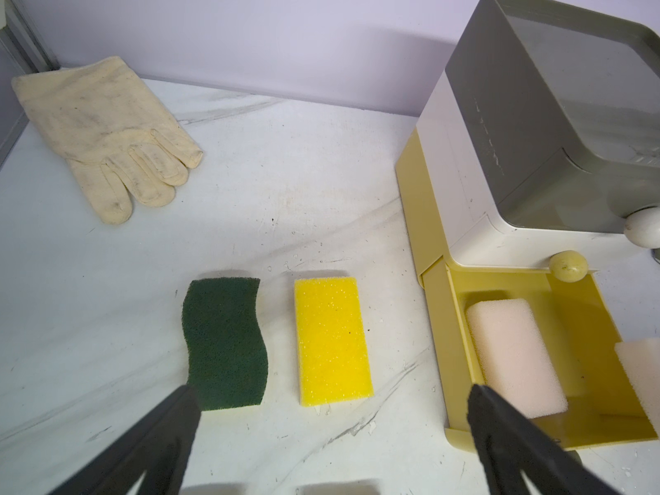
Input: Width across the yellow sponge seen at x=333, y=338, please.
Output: 0.069 m or so.
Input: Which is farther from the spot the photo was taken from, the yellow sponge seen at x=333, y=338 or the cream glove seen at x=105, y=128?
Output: The cream glove is the farther one.
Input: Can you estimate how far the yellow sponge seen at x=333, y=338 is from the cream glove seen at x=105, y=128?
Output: My estimate is 0.369 m.
